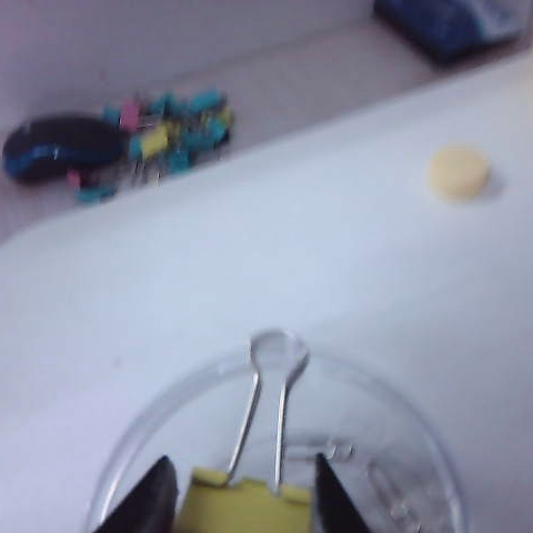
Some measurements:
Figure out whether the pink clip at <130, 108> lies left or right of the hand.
Left.

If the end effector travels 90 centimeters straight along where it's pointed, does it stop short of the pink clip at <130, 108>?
No.

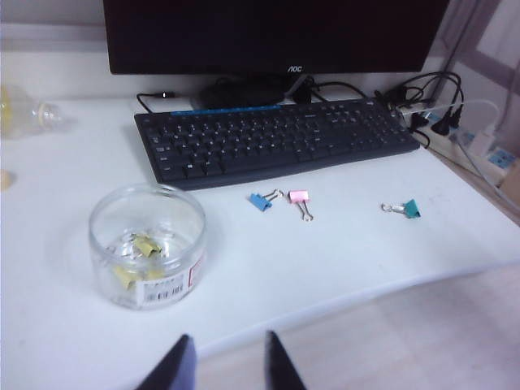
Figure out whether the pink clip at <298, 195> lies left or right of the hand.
Right.

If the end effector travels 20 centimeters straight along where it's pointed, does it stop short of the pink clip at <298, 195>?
Yes.

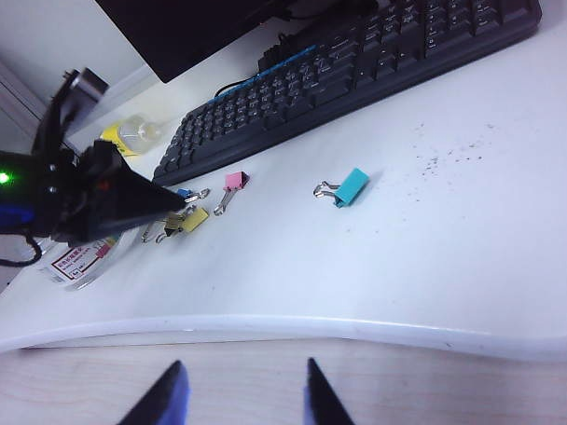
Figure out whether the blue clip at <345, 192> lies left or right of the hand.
Right.

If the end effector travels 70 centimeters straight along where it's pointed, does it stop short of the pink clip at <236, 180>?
No.

